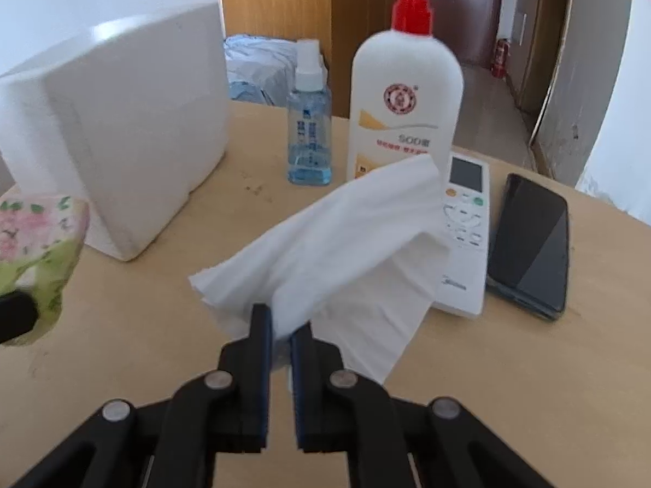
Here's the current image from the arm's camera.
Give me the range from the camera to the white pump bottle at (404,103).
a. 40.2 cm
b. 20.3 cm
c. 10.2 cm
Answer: b
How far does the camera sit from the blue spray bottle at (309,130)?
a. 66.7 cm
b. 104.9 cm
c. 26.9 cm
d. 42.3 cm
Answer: c
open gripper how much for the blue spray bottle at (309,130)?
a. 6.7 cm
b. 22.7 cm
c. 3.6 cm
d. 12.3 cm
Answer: c
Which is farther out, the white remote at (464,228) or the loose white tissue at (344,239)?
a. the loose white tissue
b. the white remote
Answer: b
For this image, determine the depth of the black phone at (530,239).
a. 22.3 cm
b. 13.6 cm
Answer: a
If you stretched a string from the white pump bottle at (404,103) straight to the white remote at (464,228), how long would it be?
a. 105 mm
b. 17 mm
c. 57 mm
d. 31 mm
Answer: a
